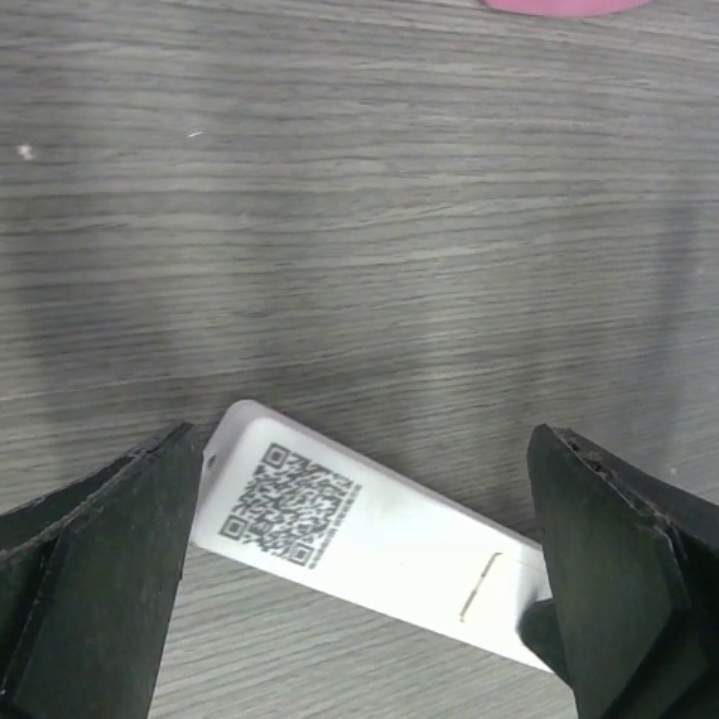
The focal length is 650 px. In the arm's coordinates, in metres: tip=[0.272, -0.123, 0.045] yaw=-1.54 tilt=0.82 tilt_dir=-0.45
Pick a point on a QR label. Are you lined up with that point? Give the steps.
QR label: at (292, 505)
Spot straight below the gripper: (319, 407)
Gap right in the image ≈ -0.016 m
Gap up in the image ≈ -0.019 m
Image right, in the arm's axes = (cos(yaw), sin(yaw)) = (cos(-1.54), sin(-1.54)) = (0.031, -1.000)
Image up, in the arm's axes = (-sin(yaw), cos(yaw)) = (1.000, 0.031)
Move = gap right × image right + gap up × image up = -0.016 × (0.031, -1.000) + (-0.019) × (1.000, 0.031) = (-0.019, 0.015) m
Goal = tip + move = (0.272, -0.123) + (-0.019, 0.015) = (0.253, -0.108) m
Length of the move = √((-0.019)² + 0.015²) = 0.024 m
Lined up (within 0.02 m)? 0.024 ≥ 0.02, so no
